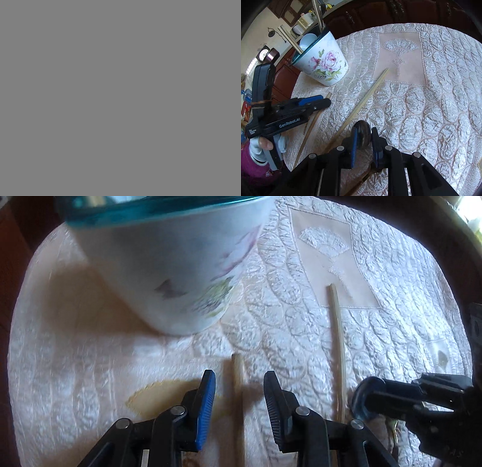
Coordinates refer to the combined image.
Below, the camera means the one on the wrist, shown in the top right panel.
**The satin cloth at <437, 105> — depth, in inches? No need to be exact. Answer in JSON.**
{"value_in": 4}

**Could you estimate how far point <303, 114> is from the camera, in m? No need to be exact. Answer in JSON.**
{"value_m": 0.12}

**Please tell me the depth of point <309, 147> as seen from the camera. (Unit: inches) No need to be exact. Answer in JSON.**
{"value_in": 6}

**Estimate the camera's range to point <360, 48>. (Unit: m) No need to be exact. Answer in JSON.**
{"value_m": 0.21}

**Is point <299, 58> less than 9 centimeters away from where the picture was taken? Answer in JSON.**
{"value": false}

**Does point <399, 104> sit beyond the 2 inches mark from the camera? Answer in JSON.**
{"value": true}

